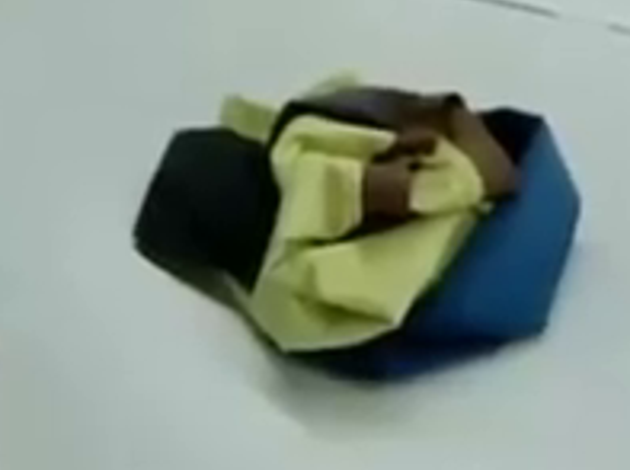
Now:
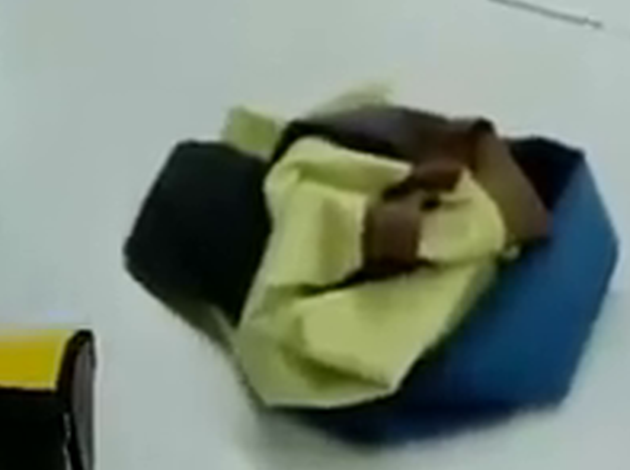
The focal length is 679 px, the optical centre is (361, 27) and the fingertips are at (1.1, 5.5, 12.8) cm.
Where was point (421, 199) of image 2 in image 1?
[407, 162]
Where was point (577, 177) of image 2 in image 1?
[539, 139]
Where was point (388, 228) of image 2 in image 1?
[379, 188]
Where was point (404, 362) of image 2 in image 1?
[404, 301]
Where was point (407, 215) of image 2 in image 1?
[396, 176]
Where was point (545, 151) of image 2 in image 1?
[509, 119]
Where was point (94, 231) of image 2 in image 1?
[100, 218]
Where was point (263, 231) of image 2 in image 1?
[273, 198]
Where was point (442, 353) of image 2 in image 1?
[435, 293]
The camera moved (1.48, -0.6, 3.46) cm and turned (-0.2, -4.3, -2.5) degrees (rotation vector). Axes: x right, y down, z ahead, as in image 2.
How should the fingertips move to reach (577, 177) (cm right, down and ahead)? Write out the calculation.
Same point in image 1: (539, 139)
Lens distortion: too large to triangulate
Estimated depth ≈ 25.8 cm
Right of the camera ≈ 8.6 cm
Down from the camera ≈ 6.0 cm
From the fingertips = (right, down, depth) - fingertips = (8.6, 6.0, 25.8) - (1.1, 5.5, 12.8) = (7.5, 0.5, 13.0) cm
Is that point where the fingertips would close? no
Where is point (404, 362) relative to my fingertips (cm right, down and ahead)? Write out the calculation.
Same point in image 1: (404, 301)
Lens distortion: too large to triangulate
Estimated depth ≈ 19.3 cm
Right of the camera ≈ 1.3 cm
Down from the camera ≈ 10.4 cm
From the fingertips = (right, down, depth) - fingertips = (1.3, 10.4, 19.3) - (1.1, 5.5, 12.8) = (0.2, 4.9, 6.5) cm
Is that point where the fingertips would close? no
